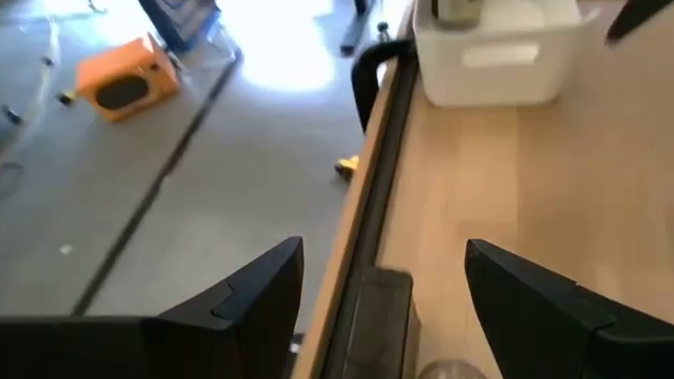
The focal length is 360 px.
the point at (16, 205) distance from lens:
185.4 cm
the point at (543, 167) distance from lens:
28.2 cm
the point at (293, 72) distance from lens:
200.1 cm
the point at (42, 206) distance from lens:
180.2 cm
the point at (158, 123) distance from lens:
200.6 cm
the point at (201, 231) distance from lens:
146.7 cm
